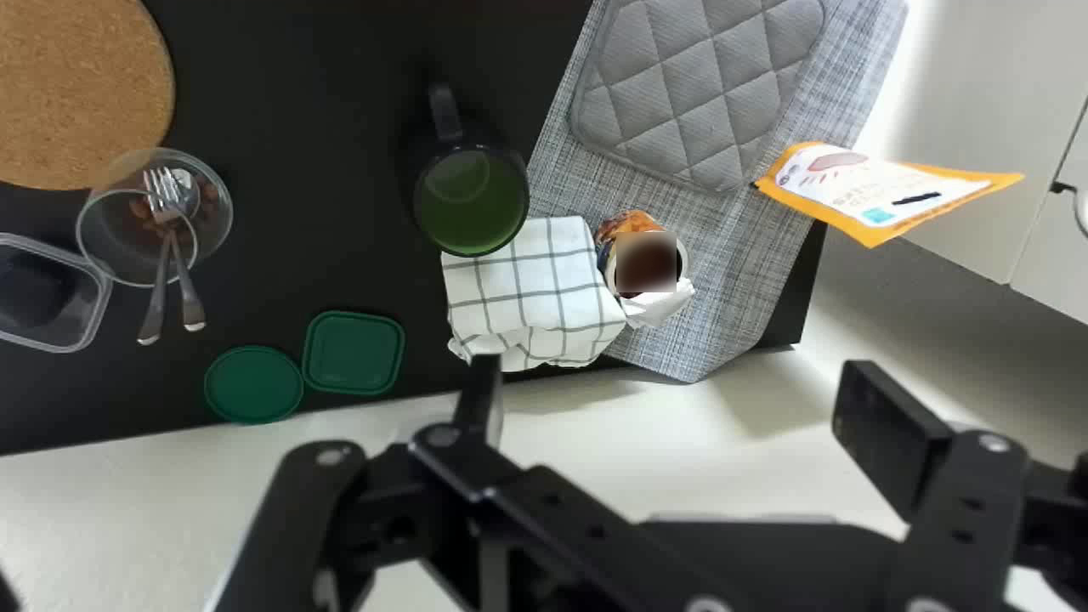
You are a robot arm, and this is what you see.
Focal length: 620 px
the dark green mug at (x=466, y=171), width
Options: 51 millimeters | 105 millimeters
105 millimeters

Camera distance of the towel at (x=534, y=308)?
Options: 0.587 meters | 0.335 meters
0.587 meters

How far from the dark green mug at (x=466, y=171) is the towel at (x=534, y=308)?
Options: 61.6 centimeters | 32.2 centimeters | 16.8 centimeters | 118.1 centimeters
16.8 centimeters

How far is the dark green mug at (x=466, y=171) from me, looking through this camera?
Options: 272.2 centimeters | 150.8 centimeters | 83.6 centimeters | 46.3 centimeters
46.3 centimeters

